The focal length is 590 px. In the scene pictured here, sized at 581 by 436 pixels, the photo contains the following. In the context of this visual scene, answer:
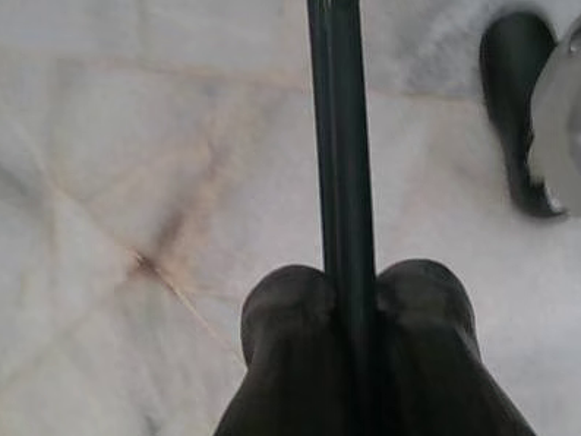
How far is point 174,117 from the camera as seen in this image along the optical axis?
632mm

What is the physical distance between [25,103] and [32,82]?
2.5cm

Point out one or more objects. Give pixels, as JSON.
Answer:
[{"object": "thin dark green hanger bar", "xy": [334, 94]}]

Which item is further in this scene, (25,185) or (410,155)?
(25,185)

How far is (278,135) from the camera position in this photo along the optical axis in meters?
0.61

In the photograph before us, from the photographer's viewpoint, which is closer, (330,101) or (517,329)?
(330,101)

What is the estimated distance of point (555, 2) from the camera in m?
0.54

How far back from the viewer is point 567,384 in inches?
23.47

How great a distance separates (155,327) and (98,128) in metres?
0.23

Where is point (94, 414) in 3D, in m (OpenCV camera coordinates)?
(-0.250, 0.252, 0.735)

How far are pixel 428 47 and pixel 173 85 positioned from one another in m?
0.26

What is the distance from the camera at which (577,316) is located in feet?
1.91

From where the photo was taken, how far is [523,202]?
557 mm

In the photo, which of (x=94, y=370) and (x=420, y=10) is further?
(x=94, y=370)

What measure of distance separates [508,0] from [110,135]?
0.42m

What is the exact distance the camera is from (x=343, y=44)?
87 mm

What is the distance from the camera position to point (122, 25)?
622 mm

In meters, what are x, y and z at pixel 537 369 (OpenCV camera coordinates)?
(0.261, 0.160, 0.600)
